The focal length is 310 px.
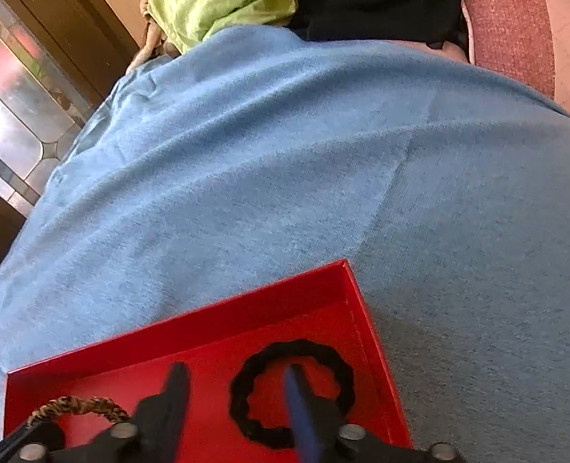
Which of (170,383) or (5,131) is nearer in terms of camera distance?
(170,383)

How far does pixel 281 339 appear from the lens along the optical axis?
152 mm

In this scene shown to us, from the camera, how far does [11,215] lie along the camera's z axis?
56.7cm

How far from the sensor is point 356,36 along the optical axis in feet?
1.10

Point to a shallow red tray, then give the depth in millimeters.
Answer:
[189, 325], 145 millimeters

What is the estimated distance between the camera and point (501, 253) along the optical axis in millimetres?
155

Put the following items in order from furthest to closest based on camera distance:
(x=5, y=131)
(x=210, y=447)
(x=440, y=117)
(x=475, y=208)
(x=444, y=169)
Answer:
(x=5, y=131)
(x=440, y=117)
(x=444, y=169)
(x=475, y=208)
(x=210, y=447)

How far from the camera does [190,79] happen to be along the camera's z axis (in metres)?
0.38

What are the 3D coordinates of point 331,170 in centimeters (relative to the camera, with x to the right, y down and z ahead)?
(3.3, -4.4, 22.0)

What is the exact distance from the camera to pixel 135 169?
10.76 inches

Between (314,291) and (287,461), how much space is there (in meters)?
0.08

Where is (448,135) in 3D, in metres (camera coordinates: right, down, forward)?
(0.132, -0.081, 0.219)

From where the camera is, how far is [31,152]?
1.967 feet

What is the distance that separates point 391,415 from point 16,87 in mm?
937

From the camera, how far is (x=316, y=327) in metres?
0.15

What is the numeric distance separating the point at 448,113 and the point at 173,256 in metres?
0.26

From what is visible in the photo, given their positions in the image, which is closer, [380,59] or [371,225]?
[371,225]

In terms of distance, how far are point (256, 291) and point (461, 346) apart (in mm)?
107

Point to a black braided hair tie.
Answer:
[267,361]
